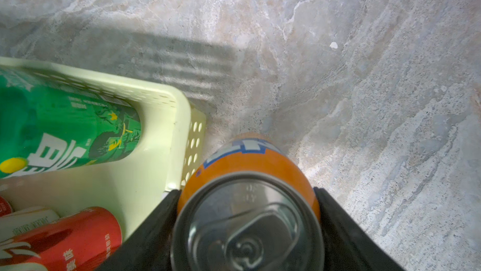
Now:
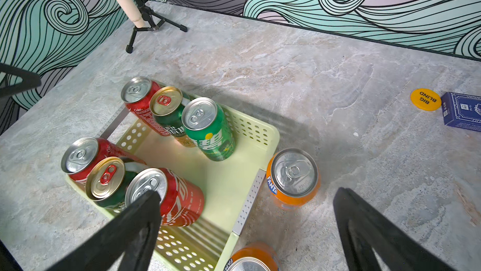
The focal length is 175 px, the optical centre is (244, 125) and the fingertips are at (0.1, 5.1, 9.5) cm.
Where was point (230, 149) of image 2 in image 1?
[127, 139]
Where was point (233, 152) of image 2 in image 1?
[139, 138]
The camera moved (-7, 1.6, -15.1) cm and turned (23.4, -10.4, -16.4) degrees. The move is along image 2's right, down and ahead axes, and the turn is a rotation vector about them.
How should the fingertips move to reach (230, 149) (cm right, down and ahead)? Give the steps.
Same point in image 1: (127, 139)
Lens distortion: small
With the camera's turn undone = (127, 139) rotated by (-23.4, 10.4, 16.4) degrees = (152, 181)
Shift in x = 152 - 230 = -78 px
Pixels from centre = 152 - 244 = -92 px
Depth = (focal length × move right - pixels from centre × move ahead) / shift = (175 × (-7) - (-92) × (-15.1)) / (-78) = (-1225 - 1389.2) / (-78) = -2614.2 / (-78) = 33.5 cm
Right of the camera ≈ -2.7 cm
Down from the camera ≈ 4.4 cm
Offset = (right, down, depth) - fingertips = (-2.7, 4.4, 33.5) - (0.1, 5.1, 9.5) = (-2.8, -0.7, 24.0) cm
Between the fingers? no
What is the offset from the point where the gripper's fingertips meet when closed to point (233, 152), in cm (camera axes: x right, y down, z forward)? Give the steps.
Same point in image 1: (139, 138)
Lens distortion: small
With the camera's turn undone = (139, 138) rotated by (-23.4, 10.4, 16.4) degrees = (162, 183)
Shift in x = 162 - 233 = -71 px
Pixels from centre = 162 - 244 = -82 px
Depth = (focal length × move right - pixels from centre × move ahead) / shift = (175 × (-7) - (-82) × (-15.1)) / (-71) = (-1225 - 1238.2) / (-71) = -2463.2 / (-71) = 34.7 cm
Right of the camera ≈ -2.3 cm
Down from the camera ≈ 5.1 cm
Offset = (right, down, depth) - fingertips = (-2.3, 5.1, 34.7) - (0.1, 5.1, 9.5) = (-2.4, 0.0, 25.2) cm
Between the fingers? no
